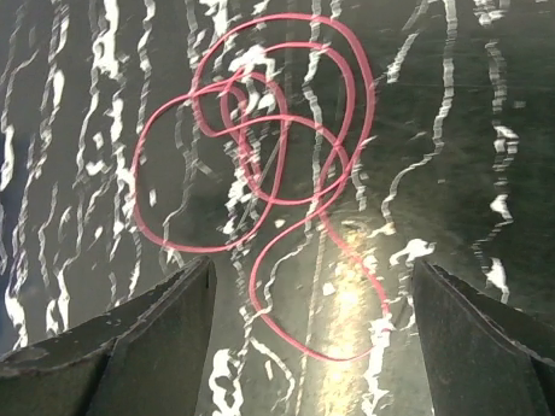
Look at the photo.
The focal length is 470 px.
- Distance of the surface at (272, 364) from the lens?
1. 101 mm
2. 60 mm
3. 286 mm
4. 170 mm
- 3. 286 mm
- i need the depth for the surface at (118, 267)
1. 352 mm
2. 665 mm
- 1. 352 mm
- What is the depth value of the surface at (350, 365)?
1. 1156 mm
2. 260 mm
3. 549 mm
- 2. 260 mm
